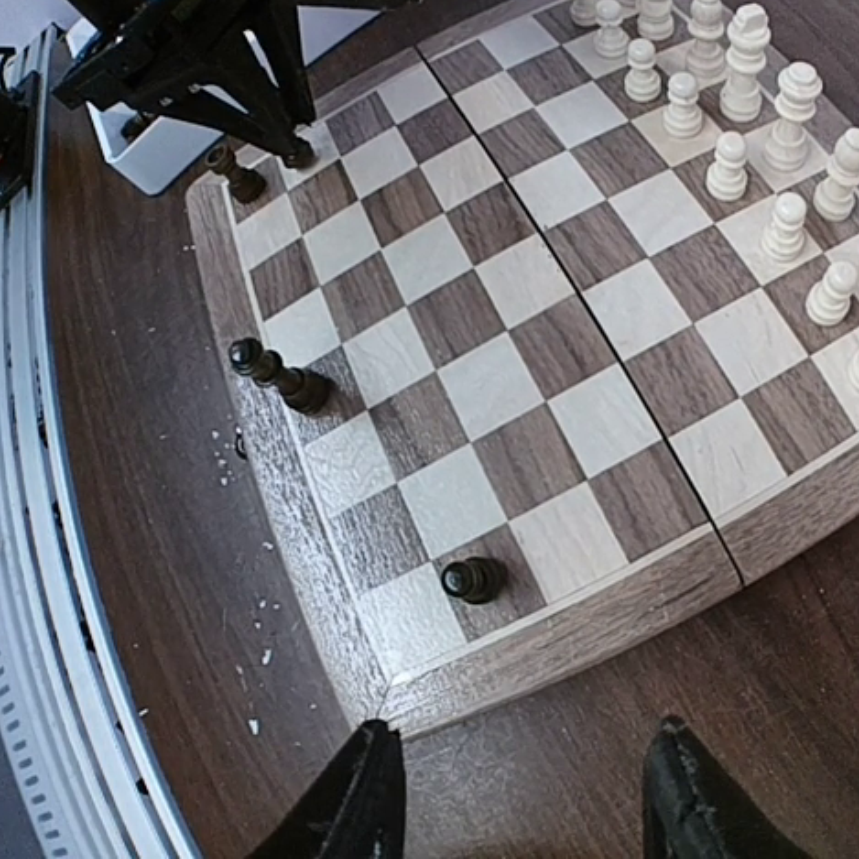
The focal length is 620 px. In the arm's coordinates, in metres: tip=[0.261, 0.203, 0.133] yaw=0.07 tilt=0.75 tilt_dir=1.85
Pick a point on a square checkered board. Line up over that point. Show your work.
Square checkered board: pixel (488, 429)
Where the gripper would land: (586, 674)
Gap right in the picture ~ -0.029 m
Gap up in the picture ~ 0.085 m
Picture right, in the arm's axes = (cos(yaw), sin(yaw)) = (cos(0.07), sin(0.07)) = (0.998, 0.070)
Picture up, in the arm's axes = (-sin(yaw), cos(yaw)) = (-0.070, 0.998)
Move = gap right * picture right + gap up * picture up = -0.029 * (0.998, 0.070) + 0.085 * (-0.070, 0.998) = (-0.035, 0.083) m
Goal = tip + move = (0.261, 0.203) + (-0.035, 0.083) = (0.226, 0.286) m
Length of the move = sqrt((-0.035)**2 + 0.083**2) = 0.090 m
Lined up before moving (within 0.02 m)? 0.090 >= 0.02, so no
